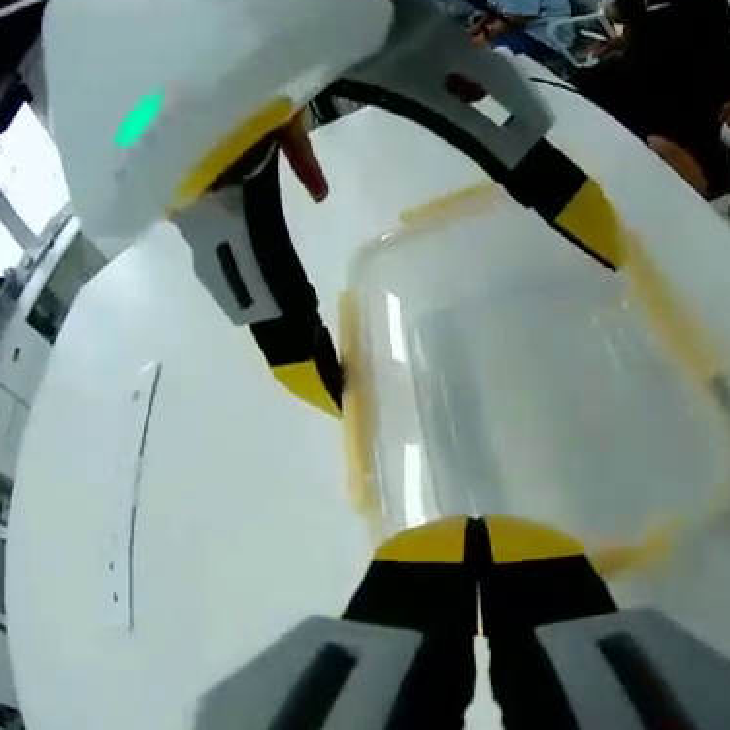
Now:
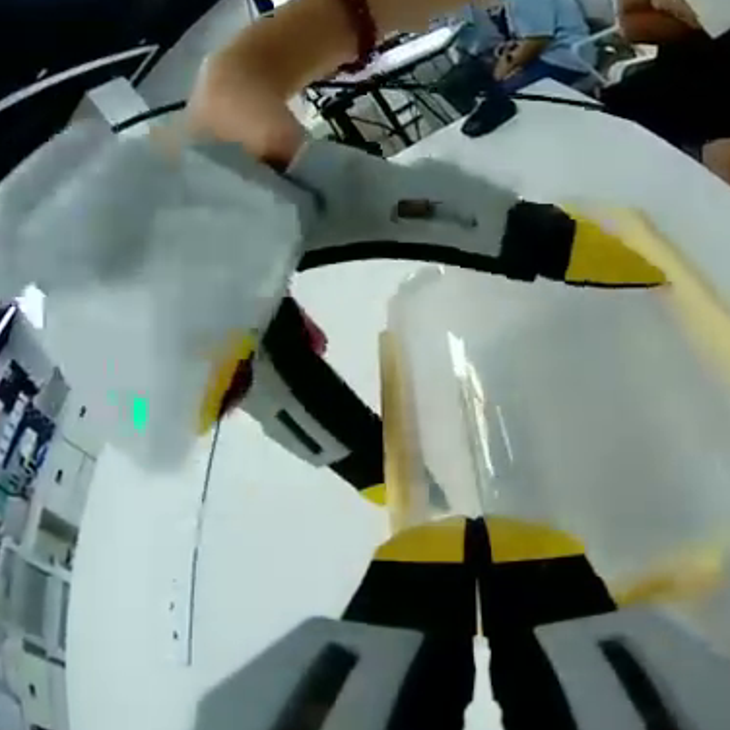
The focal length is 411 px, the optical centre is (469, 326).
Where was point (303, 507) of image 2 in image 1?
[248, 458]
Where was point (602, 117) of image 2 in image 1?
[574, 97]
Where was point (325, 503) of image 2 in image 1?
[271, 454]
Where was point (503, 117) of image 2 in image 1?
hidden
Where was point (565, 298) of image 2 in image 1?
[518, 267]
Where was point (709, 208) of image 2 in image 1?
[661, 201]
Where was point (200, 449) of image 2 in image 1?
[138, 398]
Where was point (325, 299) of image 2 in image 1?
hidden
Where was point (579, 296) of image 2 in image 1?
[531, 267]
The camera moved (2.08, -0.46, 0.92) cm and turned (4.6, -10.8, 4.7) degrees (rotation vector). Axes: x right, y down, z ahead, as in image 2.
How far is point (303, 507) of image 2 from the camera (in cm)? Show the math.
Match in image 1: (248, 458)
Lens distortion: too large to triangulate
Depth ~ 27.0 cm
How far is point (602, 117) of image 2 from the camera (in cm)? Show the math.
Match in image 1: (574, 97)
Lens distortion: too large to triangulate
Depth ~ 42.6 cm
